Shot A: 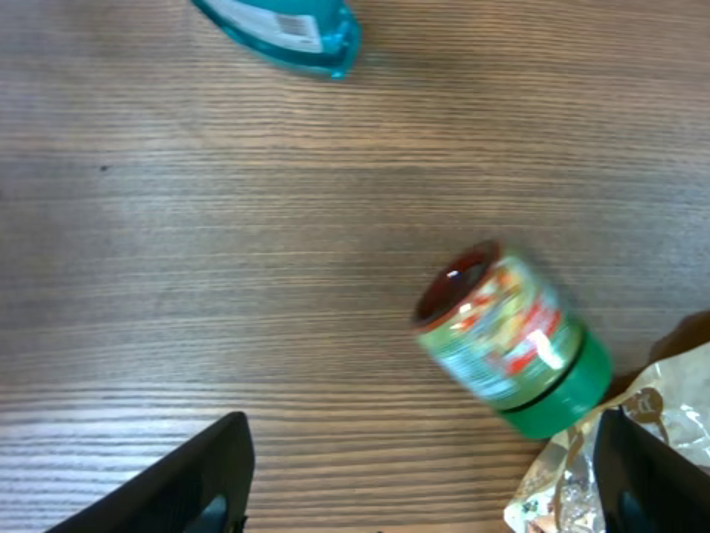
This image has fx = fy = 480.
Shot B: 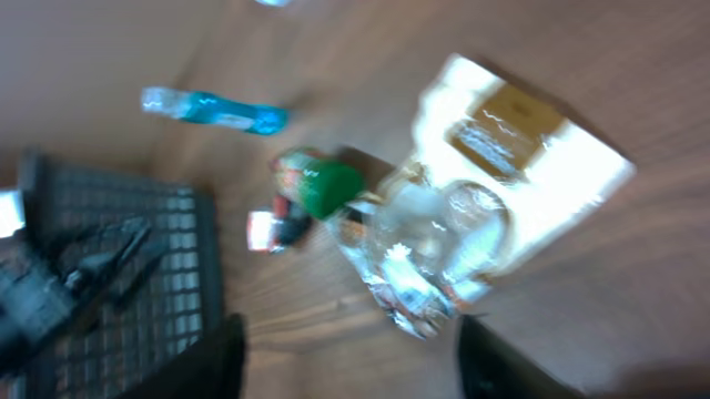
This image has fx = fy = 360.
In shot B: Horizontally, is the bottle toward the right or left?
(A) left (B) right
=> (A)
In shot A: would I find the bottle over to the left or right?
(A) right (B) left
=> (A)
